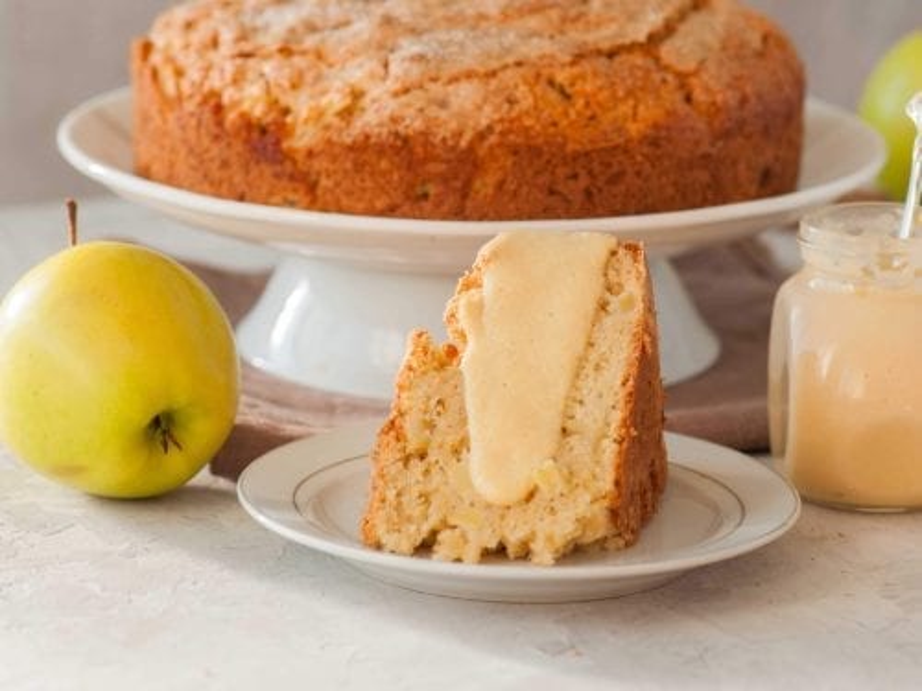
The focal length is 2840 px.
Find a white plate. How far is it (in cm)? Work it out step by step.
Position in the image: (456, 244)
Opposite edges: (69, 161), (871, 177)
Size in pixels = √((871 − 69)² + (177 − 161)²) = 802 px
True size ≈ 28.0 cm
Distance = focal length × true size / size in pixels = 2840 × 28.0 / 802 = 99.2 cm
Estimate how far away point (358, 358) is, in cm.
102.0
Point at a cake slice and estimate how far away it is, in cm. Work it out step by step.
Position in the image: (528, 409)
Opposite edges: (443, 557), (620, 244)
Size in pixels = √((620 − 443)² + (557 − 244)²) = 360 px
True size ≈ 10.7 cm
Distance = focal length × true size / size in pixels = 2840 × 10.7 / 360 = 84.4 cm
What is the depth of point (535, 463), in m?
0.835
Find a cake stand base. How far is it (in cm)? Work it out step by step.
Position in the image: (390, 306)
Opposite edges: (242, 325), (714, 336)
Size in pixels = √((714 − 242)² + (336 − 325)²) = 472 px
True size ≈ 17.1 cm
Distance = focal length × true size / size in pixels = 2840 × 17.1 / 472 = 102.9 cm
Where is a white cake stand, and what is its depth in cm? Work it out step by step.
Position in the image: (423, 260)
Opposite edges: (74, 166), (871, 177)
Size in pixels = √((871 − 74)² + (177 − 166)²) = 797 px
True size ≈ 28.6 cm
Distance = focal length × true size / size in pixels = 2840 × 28.6 / 797 = 101.9 cm
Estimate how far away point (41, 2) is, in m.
1.365
